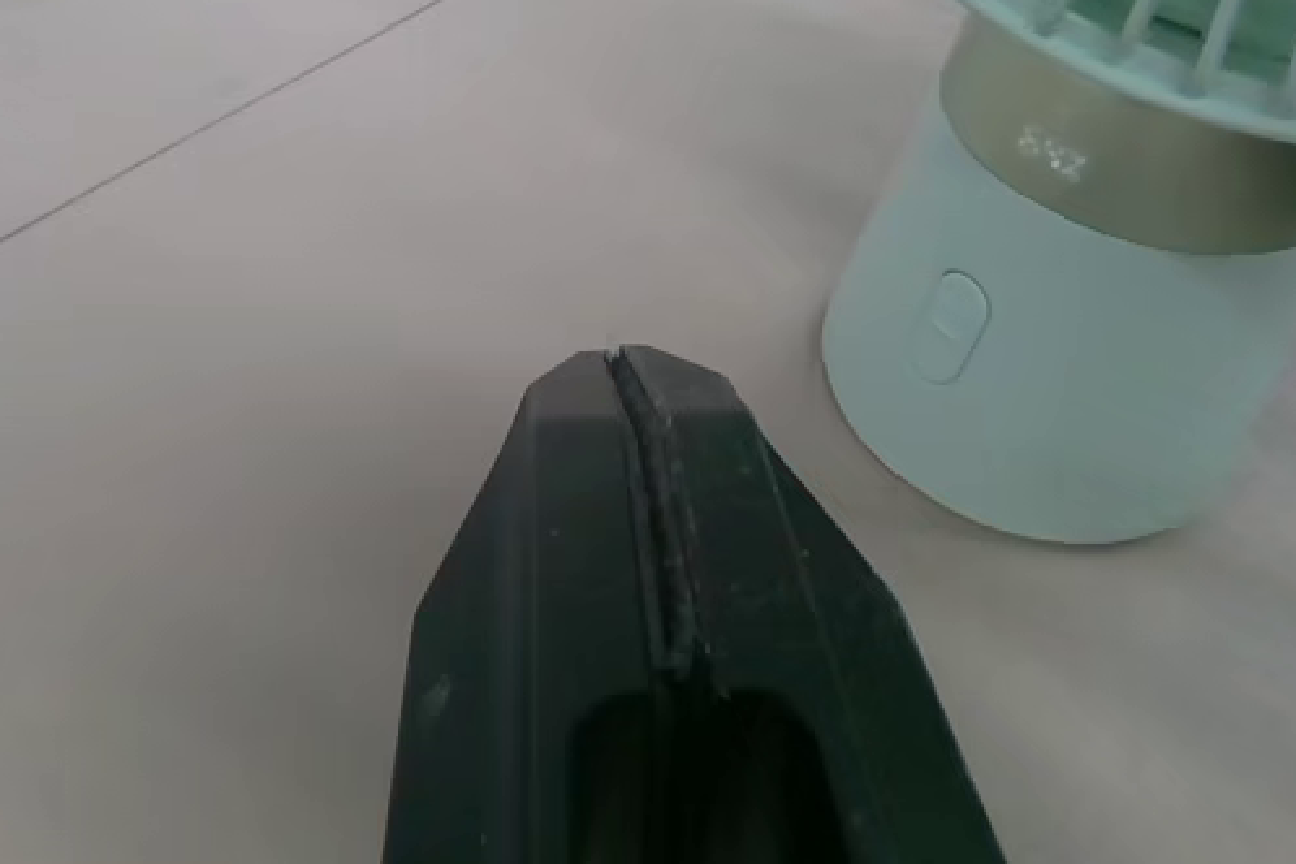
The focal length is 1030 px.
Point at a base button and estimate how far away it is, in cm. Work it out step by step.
Pixel: (951, 321)
Endpoints: (919, 314), (975, 342)
Size in the image = sqrt((975 - 919)^2 + (342 - 314)^2) = 63 px
Actual size ≈ 1.0 cm
Depth = focal length * actual size / size in the image = 1030 * 1.0 / 63 = 16.3 cm
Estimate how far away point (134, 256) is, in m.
0.219
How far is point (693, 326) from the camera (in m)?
0.216
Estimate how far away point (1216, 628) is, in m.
0.171
